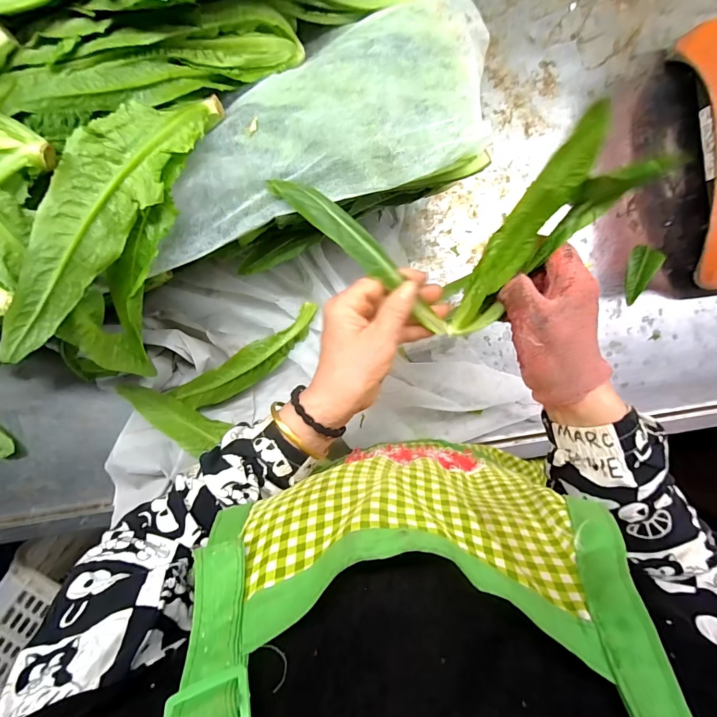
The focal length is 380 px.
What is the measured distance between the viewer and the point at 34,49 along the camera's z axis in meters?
0.27

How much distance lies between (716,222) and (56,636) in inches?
26.67

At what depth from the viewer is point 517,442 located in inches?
18.61

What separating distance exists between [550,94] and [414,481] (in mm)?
488

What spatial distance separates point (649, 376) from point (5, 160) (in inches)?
25.91

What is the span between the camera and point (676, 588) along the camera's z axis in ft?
0.83

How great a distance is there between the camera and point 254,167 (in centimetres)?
29.8

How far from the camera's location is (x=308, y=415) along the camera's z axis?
0.30 meters

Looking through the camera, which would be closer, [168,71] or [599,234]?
[168,71]

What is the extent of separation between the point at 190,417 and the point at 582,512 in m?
0.39

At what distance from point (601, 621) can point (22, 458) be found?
57.3 centimetres

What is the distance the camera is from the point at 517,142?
45.8 cm

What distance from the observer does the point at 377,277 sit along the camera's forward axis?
1.014 ft

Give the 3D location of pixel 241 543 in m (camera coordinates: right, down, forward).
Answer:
(-0.060, 0.096, 0.199)

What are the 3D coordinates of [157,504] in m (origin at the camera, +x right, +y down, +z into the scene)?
(-0.170, 0.124, 0.326)

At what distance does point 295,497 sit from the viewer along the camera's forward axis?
23.3cm

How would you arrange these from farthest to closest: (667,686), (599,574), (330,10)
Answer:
(330,10) > (599,574) > (667,686)

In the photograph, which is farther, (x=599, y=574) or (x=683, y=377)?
(x=683, y=377)

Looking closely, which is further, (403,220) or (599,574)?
(403,220)

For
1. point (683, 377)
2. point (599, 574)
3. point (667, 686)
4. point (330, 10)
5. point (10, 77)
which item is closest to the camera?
point (667, 686)

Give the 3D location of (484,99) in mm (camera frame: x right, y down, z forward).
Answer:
(150, -309, 459)

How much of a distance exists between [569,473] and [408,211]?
328mm

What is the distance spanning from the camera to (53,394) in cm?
45.3
